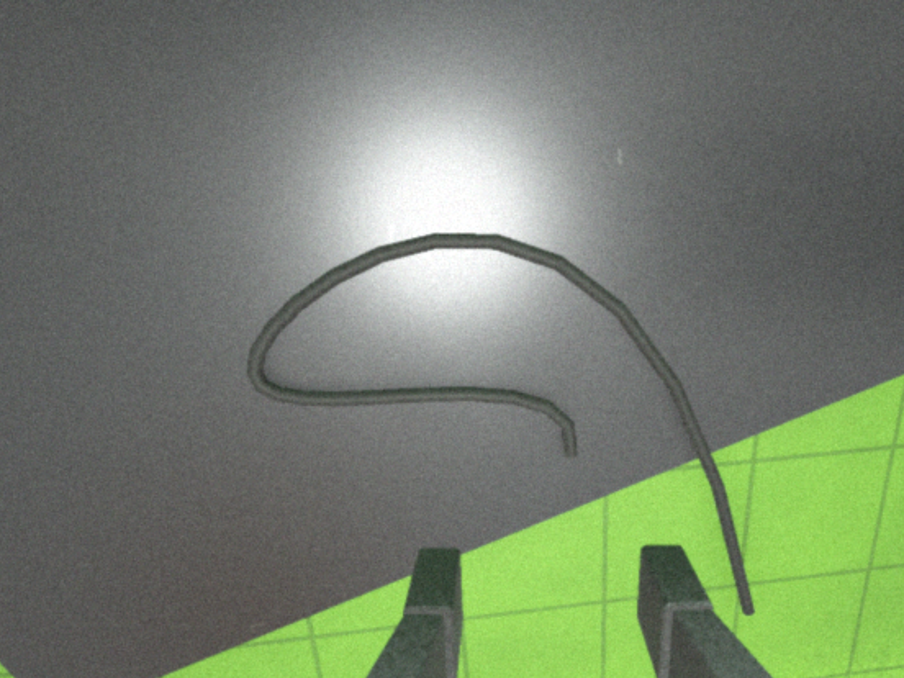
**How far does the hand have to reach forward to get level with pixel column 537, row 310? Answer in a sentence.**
It's 7 centimetres.

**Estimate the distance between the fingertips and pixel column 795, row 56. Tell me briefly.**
17 centimetres in a straight line.

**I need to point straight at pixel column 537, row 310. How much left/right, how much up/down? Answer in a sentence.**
Jog 0 centimetres to the left and 6 centimetres up.

